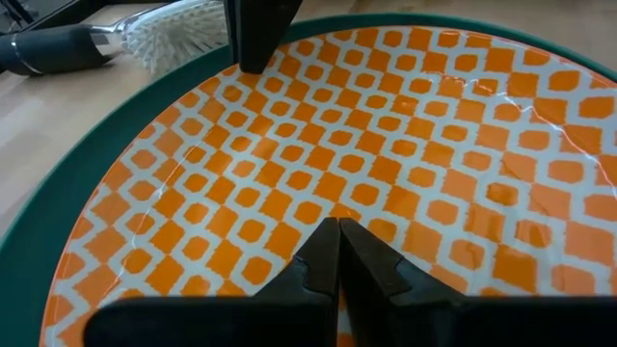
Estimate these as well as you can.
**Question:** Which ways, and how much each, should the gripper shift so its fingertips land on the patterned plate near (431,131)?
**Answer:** To get to the patterned plate: 46 mm right, 25 mm up and 48 mm forward.

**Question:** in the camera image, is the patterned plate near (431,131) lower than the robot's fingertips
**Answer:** No.

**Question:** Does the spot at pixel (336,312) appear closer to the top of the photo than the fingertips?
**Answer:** No.

